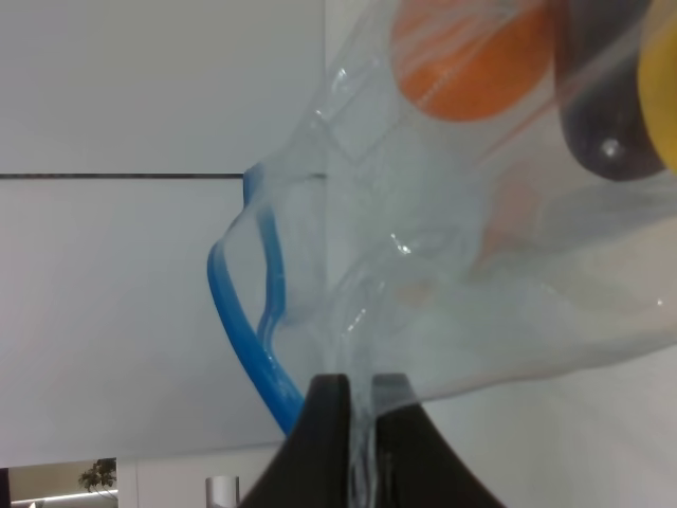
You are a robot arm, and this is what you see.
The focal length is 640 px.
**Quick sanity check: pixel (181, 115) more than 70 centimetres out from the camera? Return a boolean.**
false

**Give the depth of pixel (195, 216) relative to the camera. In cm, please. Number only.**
54.3

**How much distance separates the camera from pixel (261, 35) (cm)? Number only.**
54.9

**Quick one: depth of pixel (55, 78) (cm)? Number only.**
52.7

